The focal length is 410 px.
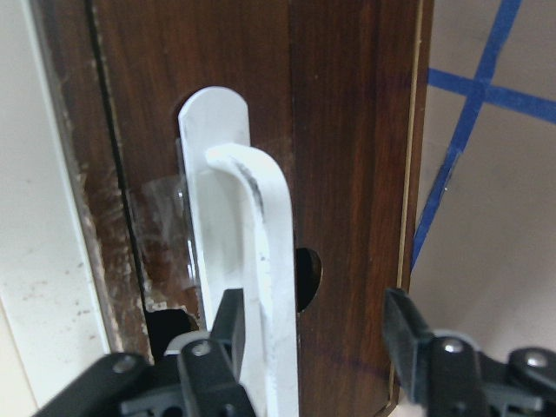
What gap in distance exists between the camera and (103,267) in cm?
13.8

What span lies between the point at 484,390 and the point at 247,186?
0.089m

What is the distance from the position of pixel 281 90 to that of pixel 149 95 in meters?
0.060

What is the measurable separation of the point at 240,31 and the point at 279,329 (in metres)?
0.114

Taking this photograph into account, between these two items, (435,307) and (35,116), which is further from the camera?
(435,307)

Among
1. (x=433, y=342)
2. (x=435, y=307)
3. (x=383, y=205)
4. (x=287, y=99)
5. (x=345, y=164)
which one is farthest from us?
(x=435, y=307)

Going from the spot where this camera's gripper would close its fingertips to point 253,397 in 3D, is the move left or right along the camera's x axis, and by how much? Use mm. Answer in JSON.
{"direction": "left", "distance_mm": 26}

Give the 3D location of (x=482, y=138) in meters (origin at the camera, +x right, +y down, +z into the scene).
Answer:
(0.114, -0.040, 0.234)

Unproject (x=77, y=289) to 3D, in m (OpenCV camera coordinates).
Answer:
(-0.072, 0.029, 0.141)

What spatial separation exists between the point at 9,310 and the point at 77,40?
3.40 inches

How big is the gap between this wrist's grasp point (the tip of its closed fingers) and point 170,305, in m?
0.057

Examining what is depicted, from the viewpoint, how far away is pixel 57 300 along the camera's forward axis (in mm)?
137

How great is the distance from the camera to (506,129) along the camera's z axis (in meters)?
0.223

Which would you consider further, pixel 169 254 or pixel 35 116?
pixel 169 254

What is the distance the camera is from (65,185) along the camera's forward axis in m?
0.129

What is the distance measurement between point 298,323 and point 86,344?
0.110 metres

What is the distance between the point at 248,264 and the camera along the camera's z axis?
172mm

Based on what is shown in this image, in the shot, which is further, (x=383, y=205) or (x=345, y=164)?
(x=383, y=205)

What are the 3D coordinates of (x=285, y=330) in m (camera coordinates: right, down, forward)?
(0.000, 0.047, 0.156)

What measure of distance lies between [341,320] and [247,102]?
151mm

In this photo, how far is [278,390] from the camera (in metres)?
0.164

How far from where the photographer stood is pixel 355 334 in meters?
0.267

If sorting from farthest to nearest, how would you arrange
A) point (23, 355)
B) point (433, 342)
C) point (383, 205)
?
point (383, 205)
point (23, 355)
point (433, 342)

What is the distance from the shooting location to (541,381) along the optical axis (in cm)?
9.3

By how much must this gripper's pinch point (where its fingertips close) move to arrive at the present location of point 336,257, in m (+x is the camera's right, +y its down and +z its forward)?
(0.018, -0.010, 0.073)

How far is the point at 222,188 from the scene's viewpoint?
0.156 meters

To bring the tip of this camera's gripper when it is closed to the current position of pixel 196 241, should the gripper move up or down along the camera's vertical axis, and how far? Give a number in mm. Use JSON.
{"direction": "up", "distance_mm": 26}
